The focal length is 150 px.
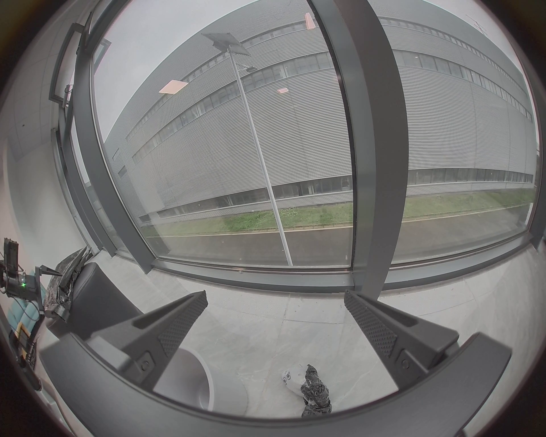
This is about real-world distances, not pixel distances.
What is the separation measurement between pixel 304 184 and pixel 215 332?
2.116ft

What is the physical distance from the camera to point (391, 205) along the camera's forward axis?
226 mm

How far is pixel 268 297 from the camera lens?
58.6 centimetres

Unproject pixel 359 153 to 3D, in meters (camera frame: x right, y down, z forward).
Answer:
(0.199, -0.150, 0.291)

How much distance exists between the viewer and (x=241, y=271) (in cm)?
69.4

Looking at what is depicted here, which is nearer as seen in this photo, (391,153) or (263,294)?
(391,153)

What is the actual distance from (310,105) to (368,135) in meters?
0.178

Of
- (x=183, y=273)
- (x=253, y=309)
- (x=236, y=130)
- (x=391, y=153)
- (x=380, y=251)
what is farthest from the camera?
(x=183, y=273)

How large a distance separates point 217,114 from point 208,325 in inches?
30.90

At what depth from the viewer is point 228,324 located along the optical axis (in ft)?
1.649

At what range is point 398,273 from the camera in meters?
0.436

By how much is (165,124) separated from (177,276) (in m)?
0.860

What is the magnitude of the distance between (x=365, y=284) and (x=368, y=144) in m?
0.345

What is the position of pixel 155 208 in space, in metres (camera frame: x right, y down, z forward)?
(-0.651, -0.060, 0.684)

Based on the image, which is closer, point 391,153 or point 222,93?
point 391,153

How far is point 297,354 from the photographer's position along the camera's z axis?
1.196 feet

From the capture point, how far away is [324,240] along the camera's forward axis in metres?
0.498

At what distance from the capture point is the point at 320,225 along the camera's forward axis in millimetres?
473

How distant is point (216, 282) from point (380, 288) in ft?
2.363

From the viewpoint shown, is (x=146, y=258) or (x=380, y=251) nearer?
(x=380, y=251)

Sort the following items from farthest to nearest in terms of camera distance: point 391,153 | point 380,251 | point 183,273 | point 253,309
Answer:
point 183,273, point 253,309, point 380,251, point 391,153

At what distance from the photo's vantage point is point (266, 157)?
16.12 inches

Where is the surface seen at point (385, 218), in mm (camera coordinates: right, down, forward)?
(219, 0, 242)
